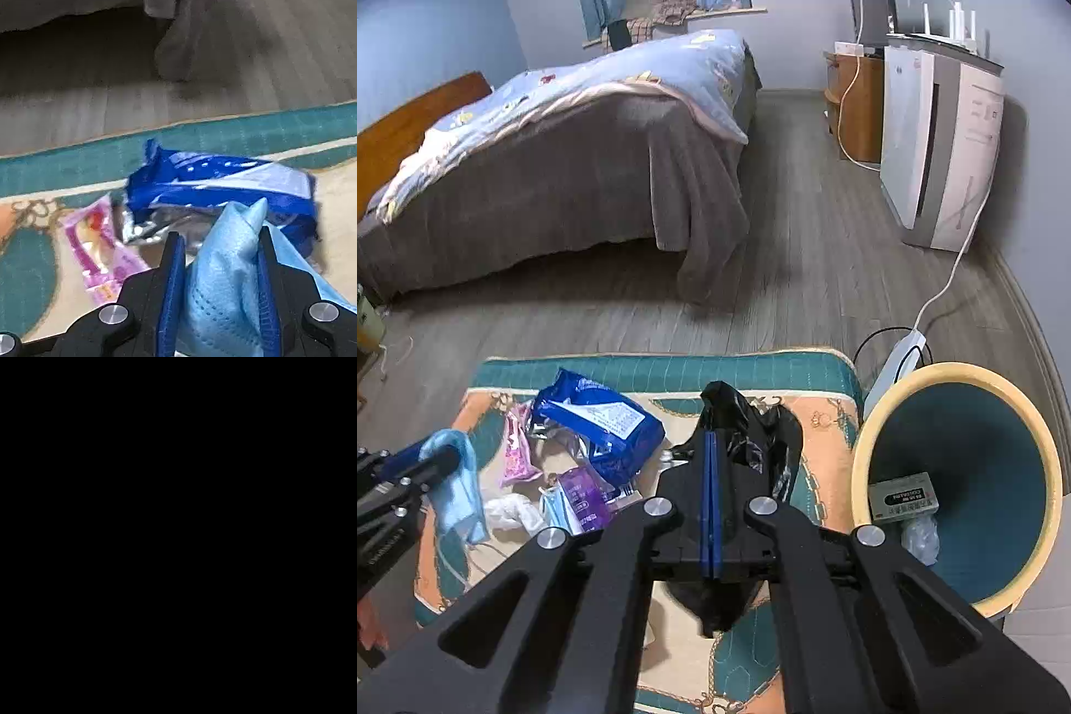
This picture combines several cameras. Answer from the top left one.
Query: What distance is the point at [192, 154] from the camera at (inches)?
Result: 12.7 in.
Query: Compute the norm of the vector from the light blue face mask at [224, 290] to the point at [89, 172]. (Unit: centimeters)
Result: 25.9 cm.
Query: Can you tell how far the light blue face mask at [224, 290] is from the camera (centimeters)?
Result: 9.7 cm.
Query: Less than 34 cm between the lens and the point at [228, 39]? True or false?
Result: False.
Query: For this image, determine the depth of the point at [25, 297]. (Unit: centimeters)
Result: 28.4 cm.
